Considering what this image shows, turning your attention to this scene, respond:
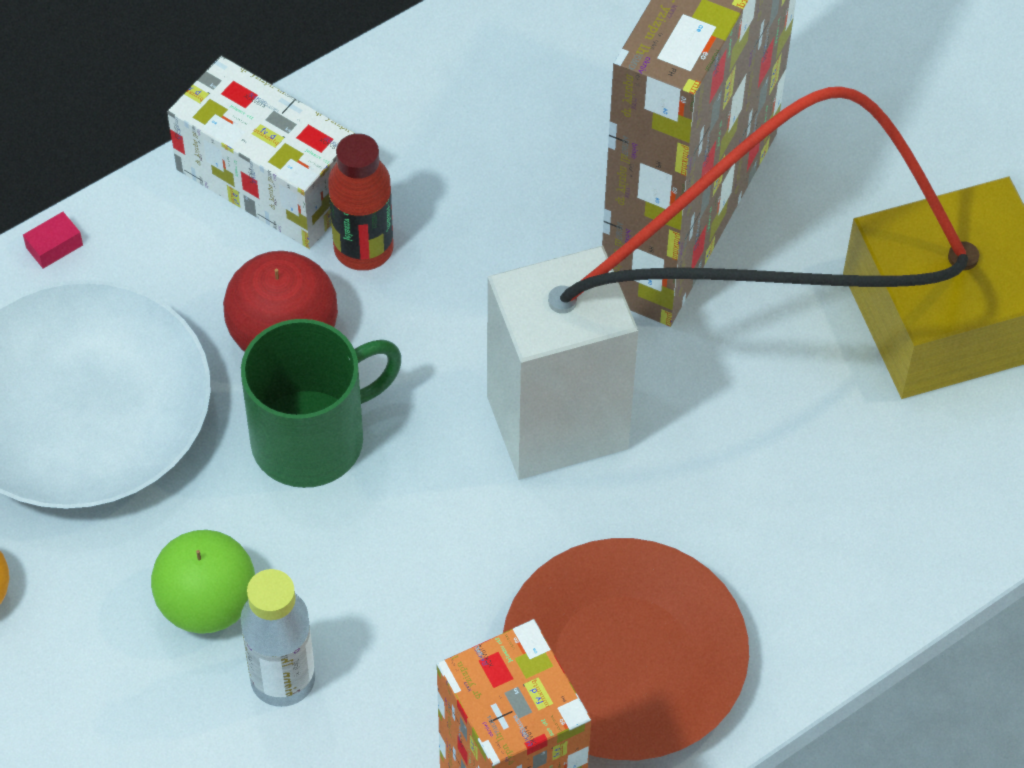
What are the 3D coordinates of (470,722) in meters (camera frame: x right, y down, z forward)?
(-0.025, 0.200, 1.696)

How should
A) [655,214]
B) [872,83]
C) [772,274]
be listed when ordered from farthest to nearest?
[872,83]
[655,214]
[772,274]

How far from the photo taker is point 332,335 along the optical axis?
1966mm

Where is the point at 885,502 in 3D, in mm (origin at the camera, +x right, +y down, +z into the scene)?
(261, 83, 2002)

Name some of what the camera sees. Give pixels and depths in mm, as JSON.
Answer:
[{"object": "mug", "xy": [307, 384], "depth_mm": 2034}]

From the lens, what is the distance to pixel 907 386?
2.031 meters

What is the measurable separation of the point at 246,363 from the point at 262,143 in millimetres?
199

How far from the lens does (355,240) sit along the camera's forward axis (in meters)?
2.068

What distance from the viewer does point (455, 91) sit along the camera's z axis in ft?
7.179

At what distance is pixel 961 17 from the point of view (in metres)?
2.230

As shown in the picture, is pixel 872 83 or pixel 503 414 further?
pixel 872 83

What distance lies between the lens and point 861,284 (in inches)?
72.44

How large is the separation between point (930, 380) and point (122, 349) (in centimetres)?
57.7

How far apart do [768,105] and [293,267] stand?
14.57 inches

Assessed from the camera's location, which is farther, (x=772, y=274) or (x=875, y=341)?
(x=875, y=341)

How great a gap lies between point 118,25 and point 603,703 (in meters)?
0.961

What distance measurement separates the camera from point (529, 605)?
6.359 feet

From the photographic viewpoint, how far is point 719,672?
1918 millimetres
